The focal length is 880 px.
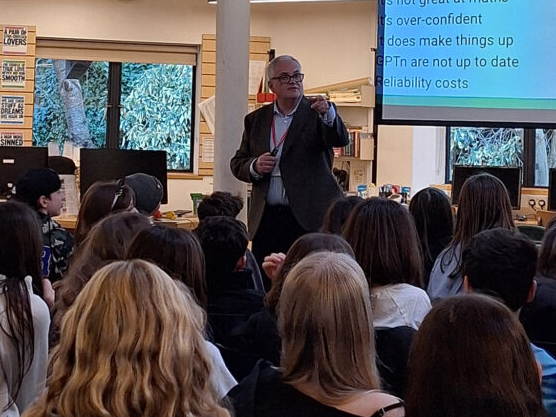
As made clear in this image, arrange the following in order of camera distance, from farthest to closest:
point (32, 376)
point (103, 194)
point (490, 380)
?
point (103, 194), point (32, 376), point (490, 380)

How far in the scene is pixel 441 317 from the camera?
1317 mm

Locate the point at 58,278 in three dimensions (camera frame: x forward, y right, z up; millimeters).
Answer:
(3873, -962, -306)

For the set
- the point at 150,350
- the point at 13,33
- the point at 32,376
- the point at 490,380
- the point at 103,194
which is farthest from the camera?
the point at 13,33

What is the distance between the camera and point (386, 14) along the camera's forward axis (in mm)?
3867

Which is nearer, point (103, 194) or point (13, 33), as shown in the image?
point (103, 194)

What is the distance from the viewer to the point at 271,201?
3871mm

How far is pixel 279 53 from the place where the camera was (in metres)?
9.42

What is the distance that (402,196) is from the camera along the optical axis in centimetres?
815

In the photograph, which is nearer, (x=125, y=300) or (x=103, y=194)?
(x=125, y=300)

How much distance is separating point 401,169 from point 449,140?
63 cm

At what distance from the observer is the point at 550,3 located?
355cm

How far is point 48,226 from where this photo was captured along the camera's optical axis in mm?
3860

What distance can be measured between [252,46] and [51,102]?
2240 mm

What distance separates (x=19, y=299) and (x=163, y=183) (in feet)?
14.3

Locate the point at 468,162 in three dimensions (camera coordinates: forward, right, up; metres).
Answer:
(9.16, 1.98, 0.48)

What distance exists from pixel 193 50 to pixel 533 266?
778 centimetres

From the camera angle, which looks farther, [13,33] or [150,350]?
[13,33]

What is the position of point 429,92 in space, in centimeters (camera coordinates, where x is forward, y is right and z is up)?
(379, 66, 50)

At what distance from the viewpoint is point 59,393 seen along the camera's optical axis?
142 cm

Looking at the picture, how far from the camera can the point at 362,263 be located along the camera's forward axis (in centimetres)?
256

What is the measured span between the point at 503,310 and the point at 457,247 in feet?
5.94

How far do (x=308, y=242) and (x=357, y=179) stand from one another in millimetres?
6770
